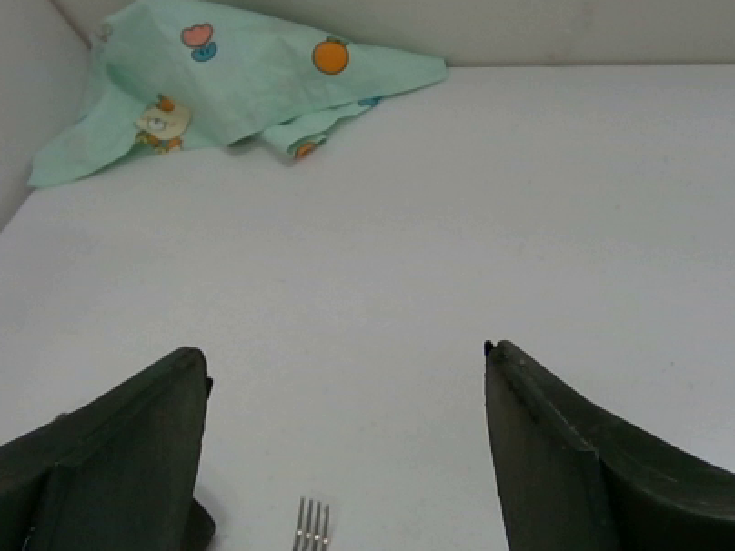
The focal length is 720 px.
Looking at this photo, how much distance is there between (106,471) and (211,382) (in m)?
0.48

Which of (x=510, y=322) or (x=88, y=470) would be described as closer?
(x=88, y=470)

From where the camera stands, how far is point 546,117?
621 mm

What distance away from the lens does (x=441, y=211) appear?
59.7 centimetres

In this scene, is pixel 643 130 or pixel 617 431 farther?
pixel 643 130

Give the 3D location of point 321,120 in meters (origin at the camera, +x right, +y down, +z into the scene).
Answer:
(-0.047, -0.156, 0.726)

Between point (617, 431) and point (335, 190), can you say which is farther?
point (335, 190)

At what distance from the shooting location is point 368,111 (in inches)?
28.01

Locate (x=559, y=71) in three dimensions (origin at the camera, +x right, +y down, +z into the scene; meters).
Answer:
(0.175, -0.185, 0.651)

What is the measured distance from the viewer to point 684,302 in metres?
0.47

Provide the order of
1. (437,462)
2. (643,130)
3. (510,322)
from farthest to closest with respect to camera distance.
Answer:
1. (643,130)
2. (510,322)
3. (437,462)

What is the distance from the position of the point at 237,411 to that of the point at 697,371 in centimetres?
32.4

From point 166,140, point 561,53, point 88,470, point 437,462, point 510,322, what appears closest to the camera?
point 88,470

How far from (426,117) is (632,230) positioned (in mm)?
237

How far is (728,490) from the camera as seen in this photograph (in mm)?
74

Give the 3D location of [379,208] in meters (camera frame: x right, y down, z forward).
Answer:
(0.010, -0.058, 0.624)

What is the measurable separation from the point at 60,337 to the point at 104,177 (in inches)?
8.51

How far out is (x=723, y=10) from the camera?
1.834ft

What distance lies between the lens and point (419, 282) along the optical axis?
55.9cm

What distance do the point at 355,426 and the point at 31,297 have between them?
0.40m

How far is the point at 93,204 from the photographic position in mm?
777

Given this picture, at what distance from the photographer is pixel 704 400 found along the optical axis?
431 mm

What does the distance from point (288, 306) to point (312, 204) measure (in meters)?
0.11
